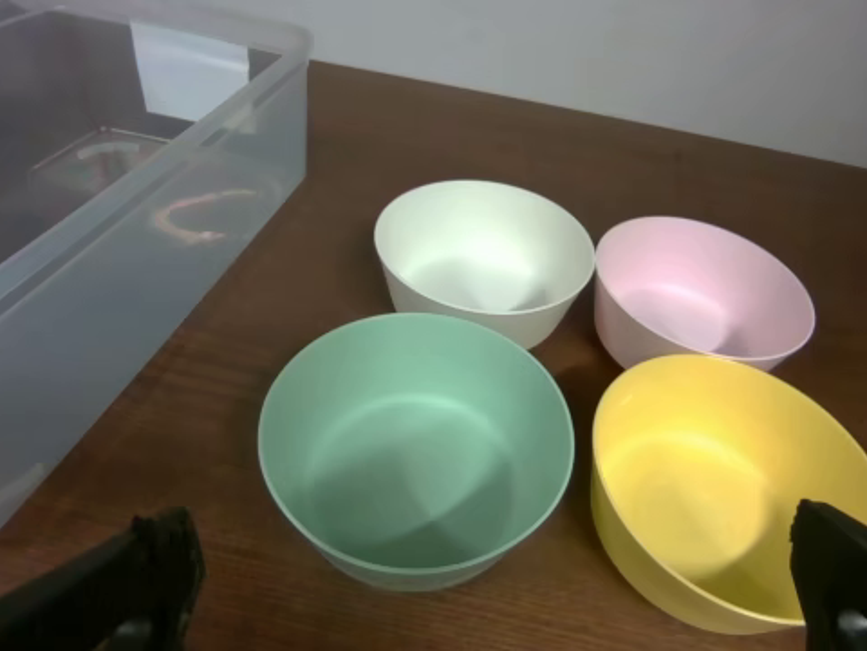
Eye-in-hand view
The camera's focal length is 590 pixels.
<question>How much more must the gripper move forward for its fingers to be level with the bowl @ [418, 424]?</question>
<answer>roughly 0.160 metres</answer>
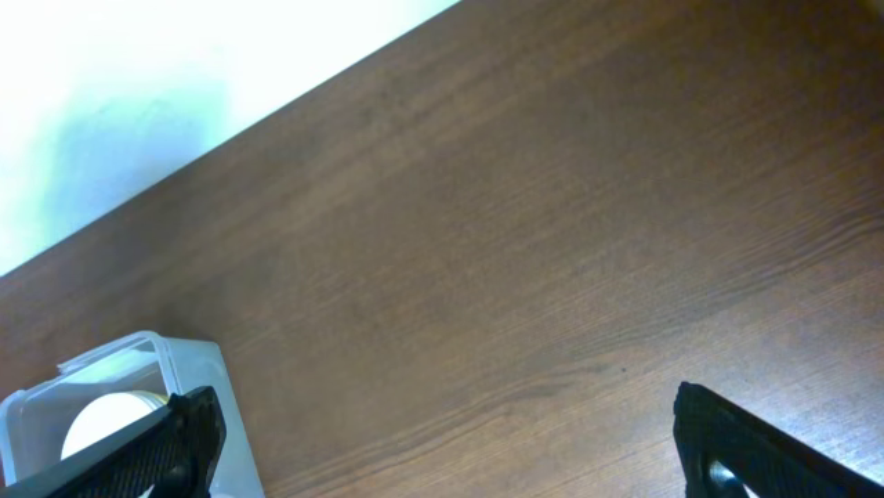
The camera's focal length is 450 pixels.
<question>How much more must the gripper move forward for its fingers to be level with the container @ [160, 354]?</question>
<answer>roughly 0.249 metres</answer>
